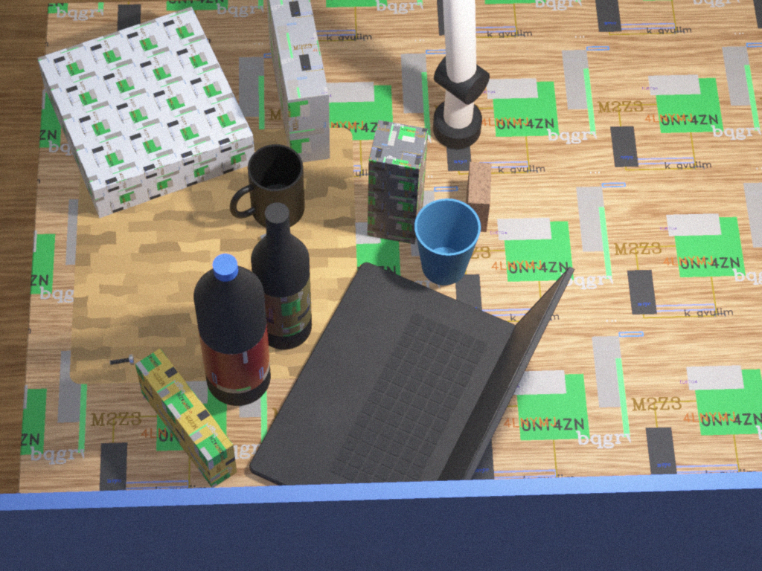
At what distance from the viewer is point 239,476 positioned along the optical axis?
242.7cm

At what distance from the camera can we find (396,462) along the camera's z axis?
2.427 meters

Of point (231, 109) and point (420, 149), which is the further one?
point (231, 109)

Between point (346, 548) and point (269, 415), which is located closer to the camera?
point (346, 548)

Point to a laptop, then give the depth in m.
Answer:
[400,386], 2.481 m

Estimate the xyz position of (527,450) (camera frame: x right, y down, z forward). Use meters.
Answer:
(0.195, 0.220, 2.452)

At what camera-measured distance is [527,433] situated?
97.00 inches

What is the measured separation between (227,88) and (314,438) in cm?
54.0

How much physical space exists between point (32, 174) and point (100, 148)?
1.087 meters

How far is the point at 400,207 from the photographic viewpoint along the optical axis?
8.276ft

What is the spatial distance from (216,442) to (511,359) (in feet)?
1.291

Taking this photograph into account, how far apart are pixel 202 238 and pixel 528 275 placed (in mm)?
465

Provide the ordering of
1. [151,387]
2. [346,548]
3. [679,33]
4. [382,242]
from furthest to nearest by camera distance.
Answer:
[679,33], [382,242], [151,387], [346,548]

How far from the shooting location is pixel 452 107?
2.616 metres

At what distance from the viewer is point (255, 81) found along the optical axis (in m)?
2.734

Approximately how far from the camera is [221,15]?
2791 millimetres

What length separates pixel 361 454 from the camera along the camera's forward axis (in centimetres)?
243.1

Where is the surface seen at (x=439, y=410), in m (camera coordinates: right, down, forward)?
(0.078, 0.167, 2.465)
